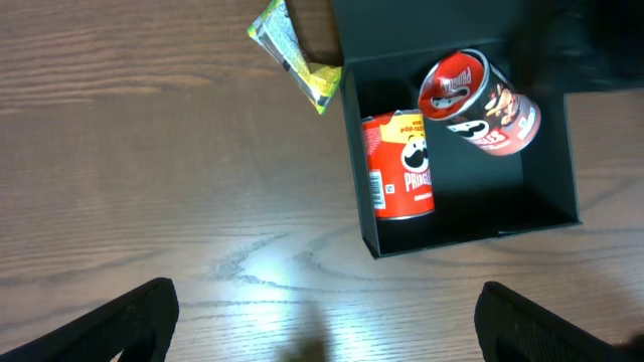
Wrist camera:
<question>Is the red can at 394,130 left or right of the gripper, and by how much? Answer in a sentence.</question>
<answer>The arm's lateral step to align the jaws with the red can at 394,130 is 6.6 centimeters right.</answer>
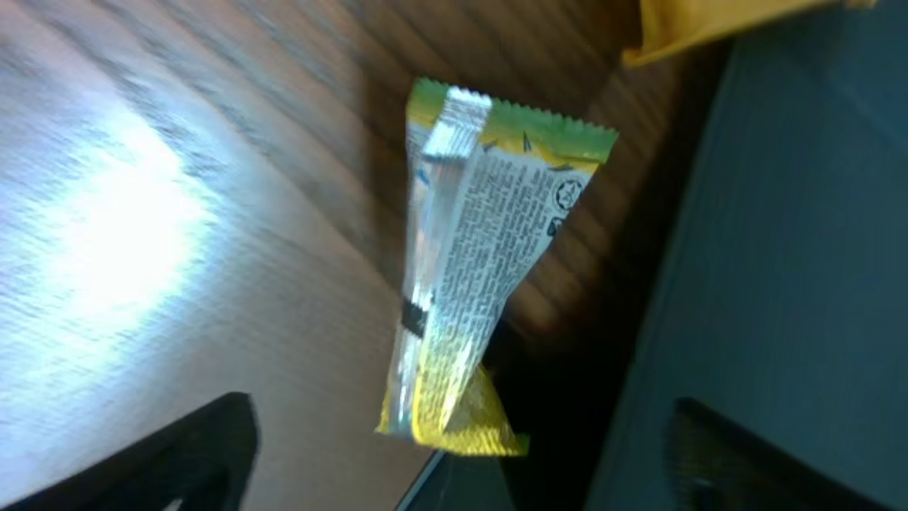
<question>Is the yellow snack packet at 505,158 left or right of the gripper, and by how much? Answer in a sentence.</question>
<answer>The arm's lateral step to align the jaws with the yellow snack packet at 505,158 is 1.4 centimeters right.</answer>
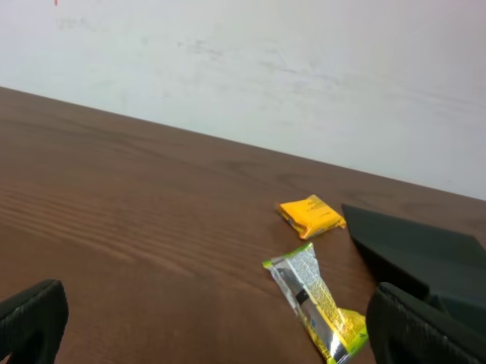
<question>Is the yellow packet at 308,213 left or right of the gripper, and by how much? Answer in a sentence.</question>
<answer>The arm's lateral step to align the jaws with the yellow packet at 308,213 is 11.6 centimeters right.</answer>
